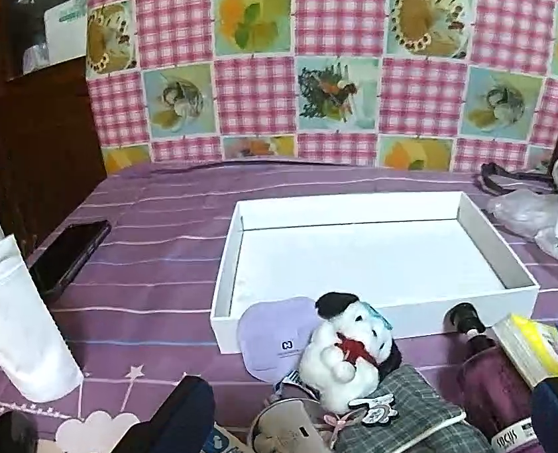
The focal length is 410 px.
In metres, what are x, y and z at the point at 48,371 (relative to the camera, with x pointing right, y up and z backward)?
(-0.191, -0.106, -0.273)

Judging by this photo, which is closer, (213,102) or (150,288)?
(150,288)

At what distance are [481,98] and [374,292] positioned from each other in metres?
0.370

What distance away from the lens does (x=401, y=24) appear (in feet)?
1.605

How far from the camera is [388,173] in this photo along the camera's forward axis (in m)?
0.583

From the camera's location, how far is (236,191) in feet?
1.900

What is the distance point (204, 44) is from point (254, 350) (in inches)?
18.45

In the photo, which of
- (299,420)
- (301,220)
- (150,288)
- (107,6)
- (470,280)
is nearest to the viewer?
(299,420)

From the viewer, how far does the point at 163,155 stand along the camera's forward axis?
0.663 meters

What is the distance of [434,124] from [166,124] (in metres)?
0.422

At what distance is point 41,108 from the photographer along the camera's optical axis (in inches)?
26.04

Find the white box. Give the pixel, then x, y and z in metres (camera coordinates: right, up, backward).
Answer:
(514, 271), at (0.210, -0.039, -0.320)

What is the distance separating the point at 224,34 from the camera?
1.797 feet

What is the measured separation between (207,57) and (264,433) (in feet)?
1.707

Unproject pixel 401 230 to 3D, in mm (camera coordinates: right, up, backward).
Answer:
(139, -4, -448)

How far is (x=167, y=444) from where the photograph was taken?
84mm

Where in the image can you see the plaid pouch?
[421, 444]

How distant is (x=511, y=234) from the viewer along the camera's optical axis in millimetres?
419

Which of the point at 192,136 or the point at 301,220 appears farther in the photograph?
the point at 192,136
